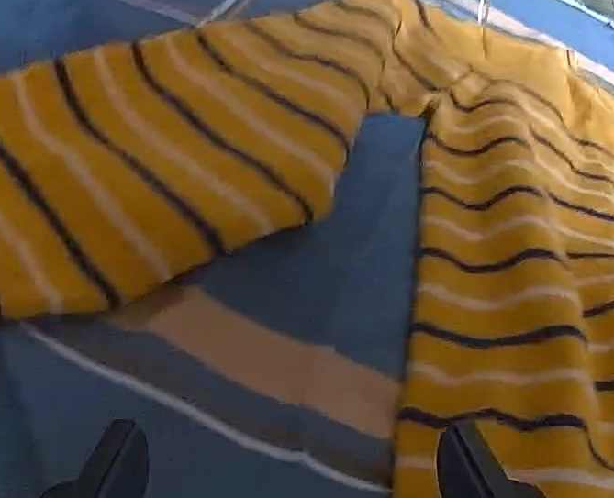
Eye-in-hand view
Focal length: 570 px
pixel of the yellow sweater:
(594, 312)
the spot at (534, 181) z distance from camera:
27 cm
